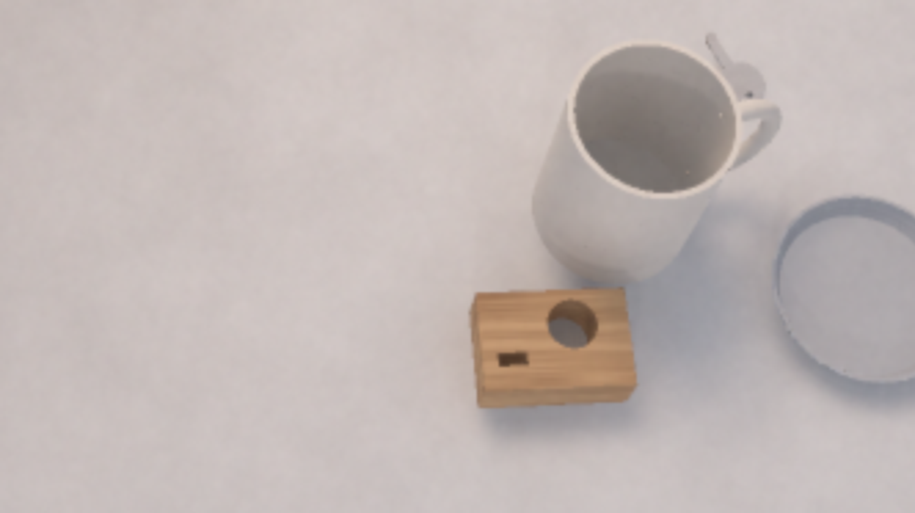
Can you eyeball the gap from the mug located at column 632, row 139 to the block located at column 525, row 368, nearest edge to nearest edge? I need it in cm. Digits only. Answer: 1.2
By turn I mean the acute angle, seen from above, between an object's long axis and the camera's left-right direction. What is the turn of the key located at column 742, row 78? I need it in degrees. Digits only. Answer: 72
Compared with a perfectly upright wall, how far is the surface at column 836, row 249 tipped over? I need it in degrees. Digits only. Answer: 90
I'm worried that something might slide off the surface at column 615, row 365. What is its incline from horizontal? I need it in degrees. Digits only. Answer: 0
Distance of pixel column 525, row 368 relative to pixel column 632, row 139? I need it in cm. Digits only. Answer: 15.0
